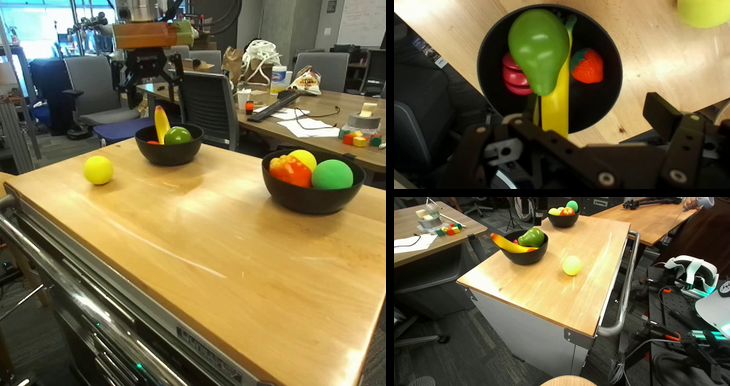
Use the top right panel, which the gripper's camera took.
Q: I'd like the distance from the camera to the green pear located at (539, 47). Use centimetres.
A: Estimated at 18.7 centimetres.
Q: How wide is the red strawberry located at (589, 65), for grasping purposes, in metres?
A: Somewhere near 0.042 metres.
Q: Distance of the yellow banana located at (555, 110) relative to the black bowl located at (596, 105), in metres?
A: Estimated: 0.061 metres.
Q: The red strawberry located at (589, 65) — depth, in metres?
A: About 0.238 metres from the camera.
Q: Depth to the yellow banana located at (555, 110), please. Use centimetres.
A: The camera is 25.1 centimetres from the yellow banana located at (555, 110).
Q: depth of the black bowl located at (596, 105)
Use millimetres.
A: Roughly 273 millimetres from the viewpoint.
